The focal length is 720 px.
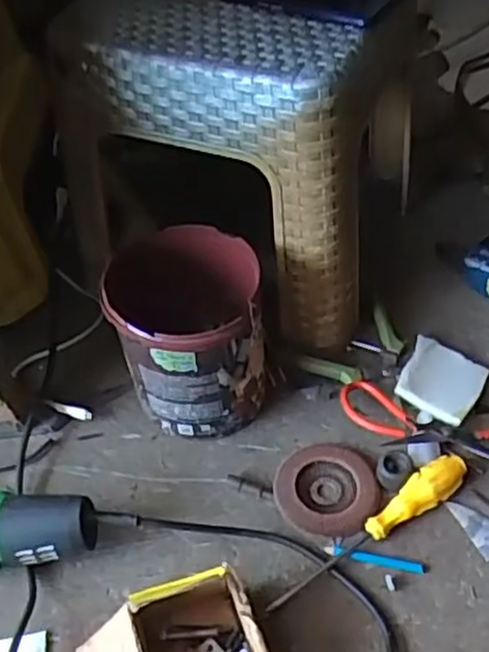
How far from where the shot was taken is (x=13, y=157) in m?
0.804

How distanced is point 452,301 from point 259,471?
0.311 m

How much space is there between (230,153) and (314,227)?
0.098m

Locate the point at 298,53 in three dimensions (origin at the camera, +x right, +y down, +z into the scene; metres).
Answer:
(0.045, -0.222, 0.602)

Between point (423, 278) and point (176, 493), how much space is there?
1.258 feet

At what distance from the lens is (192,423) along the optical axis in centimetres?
67.6

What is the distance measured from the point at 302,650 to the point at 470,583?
0.152 metres

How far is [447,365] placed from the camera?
0.730 metres

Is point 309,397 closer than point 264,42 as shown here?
No

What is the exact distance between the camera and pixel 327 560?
0.596 metres

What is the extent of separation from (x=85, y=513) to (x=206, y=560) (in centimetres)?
11.2

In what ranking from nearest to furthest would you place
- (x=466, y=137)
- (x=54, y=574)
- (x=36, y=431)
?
(x=54, y=574), (x=36, y=431), (x=466, y=137)

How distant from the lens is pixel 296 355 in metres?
0.735

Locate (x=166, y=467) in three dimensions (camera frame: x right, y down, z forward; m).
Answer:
(-0.074, 0.136, 0.679)

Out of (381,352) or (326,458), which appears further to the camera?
(381,352)

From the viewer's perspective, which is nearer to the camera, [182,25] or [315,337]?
[182,25]

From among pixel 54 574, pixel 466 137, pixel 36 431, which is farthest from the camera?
pixel 466 137

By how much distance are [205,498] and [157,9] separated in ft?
1.438

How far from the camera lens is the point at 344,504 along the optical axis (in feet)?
2.068

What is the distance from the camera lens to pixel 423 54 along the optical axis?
1086 mm

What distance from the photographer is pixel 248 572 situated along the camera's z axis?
0.599m

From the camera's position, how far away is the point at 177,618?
56.5 cm

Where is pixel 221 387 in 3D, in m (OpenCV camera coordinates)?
(-0.020, 0.056, 0.639)
